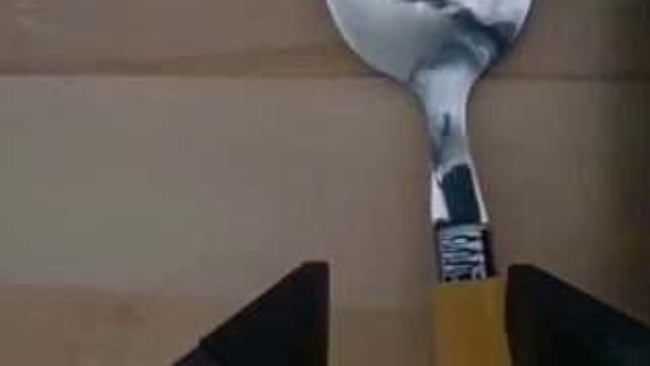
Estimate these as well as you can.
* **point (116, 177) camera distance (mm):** 157
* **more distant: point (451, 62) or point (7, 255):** point (7, 255)
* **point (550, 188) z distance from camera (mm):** 129
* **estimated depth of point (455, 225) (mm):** 129
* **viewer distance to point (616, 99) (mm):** 126
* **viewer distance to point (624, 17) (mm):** 125
